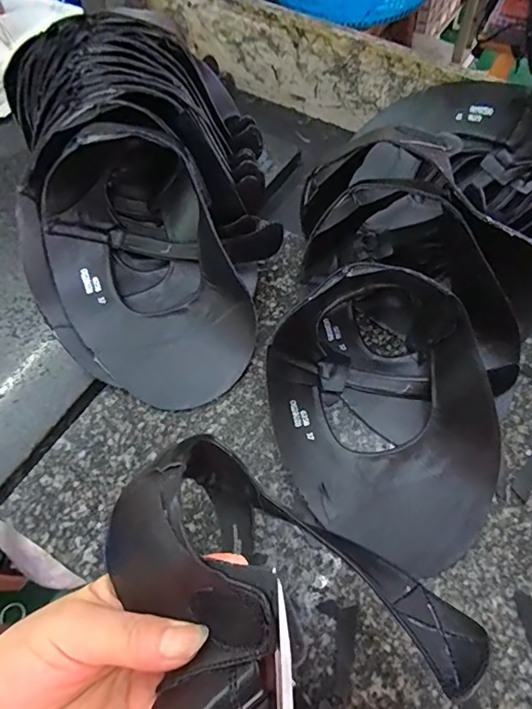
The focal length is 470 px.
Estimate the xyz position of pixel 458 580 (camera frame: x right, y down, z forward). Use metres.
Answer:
(0.134, 0.158, 0.305)

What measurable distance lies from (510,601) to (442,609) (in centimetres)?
14.2

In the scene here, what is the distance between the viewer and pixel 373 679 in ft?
0.927

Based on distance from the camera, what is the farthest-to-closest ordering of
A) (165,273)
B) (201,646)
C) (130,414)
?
(165,273)
(130,414)
(201,646)

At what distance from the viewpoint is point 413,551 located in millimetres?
312

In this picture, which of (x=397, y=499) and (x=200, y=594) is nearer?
(x=200, y=594)

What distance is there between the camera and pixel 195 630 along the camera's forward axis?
18.3 centimetres

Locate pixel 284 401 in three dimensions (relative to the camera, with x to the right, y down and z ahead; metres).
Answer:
(0.016, 0.039, 0.362)

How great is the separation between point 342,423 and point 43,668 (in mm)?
251

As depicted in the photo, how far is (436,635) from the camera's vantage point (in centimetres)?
18.6

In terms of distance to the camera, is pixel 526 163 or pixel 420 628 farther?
pixel 526 163

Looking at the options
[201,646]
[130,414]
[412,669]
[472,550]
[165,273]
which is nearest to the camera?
[201,646]

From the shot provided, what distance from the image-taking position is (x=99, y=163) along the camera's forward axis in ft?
1.358

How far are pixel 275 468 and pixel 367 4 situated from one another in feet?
4.174

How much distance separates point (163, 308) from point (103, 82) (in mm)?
178

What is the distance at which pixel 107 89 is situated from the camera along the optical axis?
1.302 feet

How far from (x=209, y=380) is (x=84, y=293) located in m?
0.131

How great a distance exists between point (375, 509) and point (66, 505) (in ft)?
0.766

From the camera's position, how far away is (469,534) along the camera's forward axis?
1.041ft

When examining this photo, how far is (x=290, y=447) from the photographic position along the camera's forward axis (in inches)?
13.71

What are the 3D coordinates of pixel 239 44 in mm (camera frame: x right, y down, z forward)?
(-28, -359, 594)

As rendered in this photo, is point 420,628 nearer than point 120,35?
Yes

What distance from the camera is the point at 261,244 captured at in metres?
0.412
